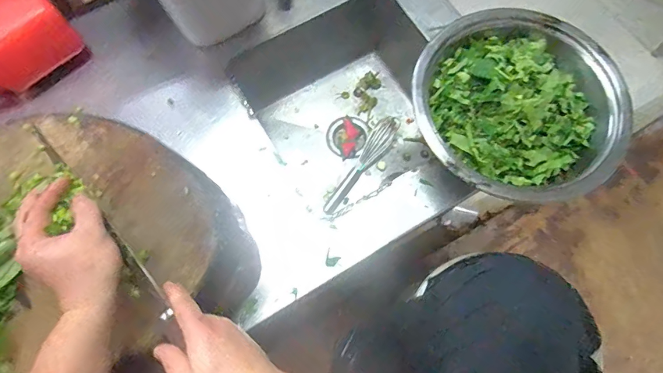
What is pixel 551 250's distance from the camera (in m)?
1.450

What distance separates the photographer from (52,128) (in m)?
0.548

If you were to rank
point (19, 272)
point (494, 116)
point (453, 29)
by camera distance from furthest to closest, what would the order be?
point (453, 29) → point (494, 116) → point (19, 272)

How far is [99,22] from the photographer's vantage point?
843 millimetres

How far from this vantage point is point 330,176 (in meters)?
1.003

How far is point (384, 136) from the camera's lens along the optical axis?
1017 mm

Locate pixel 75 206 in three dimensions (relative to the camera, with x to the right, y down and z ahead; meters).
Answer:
(-0.253, 0.020, 0.386)

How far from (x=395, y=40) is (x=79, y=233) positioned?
919mm

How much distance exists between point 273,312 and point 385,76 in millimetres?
709

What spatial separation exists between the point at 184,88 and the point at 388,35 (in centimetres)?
56.7

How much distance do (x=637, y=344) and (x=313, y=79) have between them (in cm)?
135.0

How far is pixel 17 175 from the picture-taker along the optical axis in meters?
0.534

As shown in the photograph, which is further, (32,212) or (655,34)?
(655,34)

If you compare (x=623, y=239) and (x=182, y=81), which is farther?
(x=623, y=239)

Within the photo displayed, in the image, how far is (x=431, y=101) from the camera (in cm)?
73.0

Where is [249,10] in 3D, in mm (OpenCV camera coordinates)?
(-177, -382, 848)

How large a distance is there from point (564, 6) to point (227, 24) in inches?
73.84

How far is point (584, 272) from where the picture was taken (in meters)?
1.480

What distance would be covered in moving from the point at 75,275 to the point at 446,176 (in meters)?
0.611

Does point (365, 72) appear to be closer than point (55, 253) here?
No

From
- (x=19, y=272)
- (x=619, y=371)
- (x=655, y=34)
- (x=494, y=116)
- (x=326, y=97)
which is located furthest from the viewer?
(x=655, y=34)

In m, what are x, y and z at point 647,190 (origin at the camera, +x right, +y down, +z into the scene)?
(1.279, 0.018, 1.583)

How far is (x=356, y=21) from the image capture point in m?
0.981
